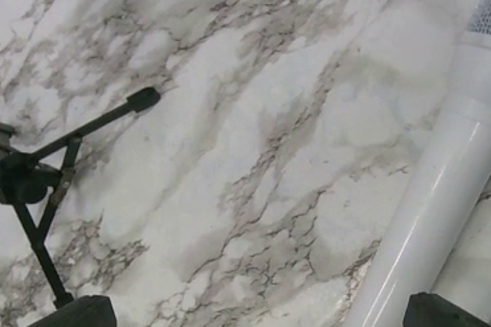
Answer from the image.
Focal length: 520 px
Query: Which side of centre would the stand at pixel (16, 174) appear on in a copy of this photo wrongly mirrored left-to-right once, right or left?
Result: right
Query: Someone sees this photo reflected in a mirror. Which half, left or right, should they look at to find the part of the stand at pixel (16, 174)?
Result: right
